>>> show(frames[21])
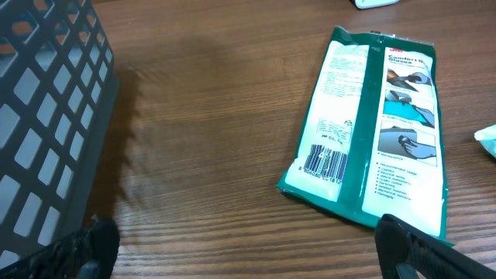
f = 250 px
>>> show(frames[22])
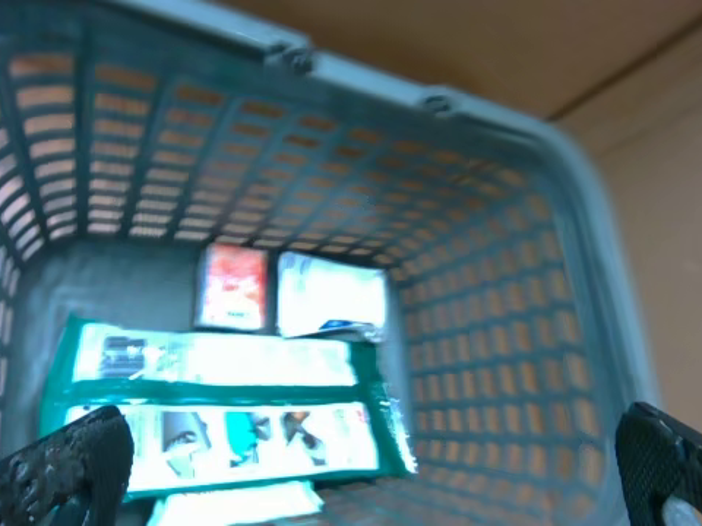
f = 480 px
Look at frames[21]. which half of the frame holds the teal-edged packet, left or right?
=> right
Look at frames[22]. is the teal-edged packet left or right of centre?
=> left
